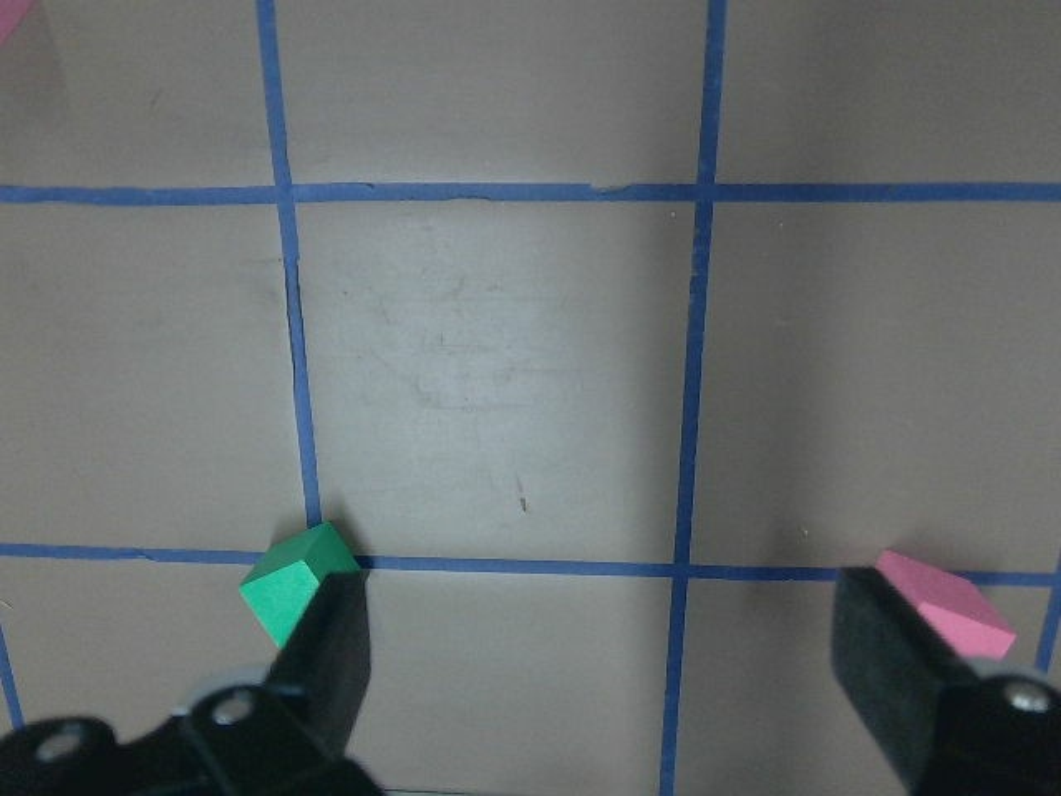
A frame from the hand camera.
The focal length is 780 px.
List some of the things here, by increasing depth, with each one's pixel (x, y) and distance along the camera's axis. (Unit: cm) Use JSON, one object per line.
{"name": "pink block", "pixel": [950, 604], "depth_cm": 44.1}
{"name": "green block", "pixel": [280, 586], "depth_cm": 45.7}

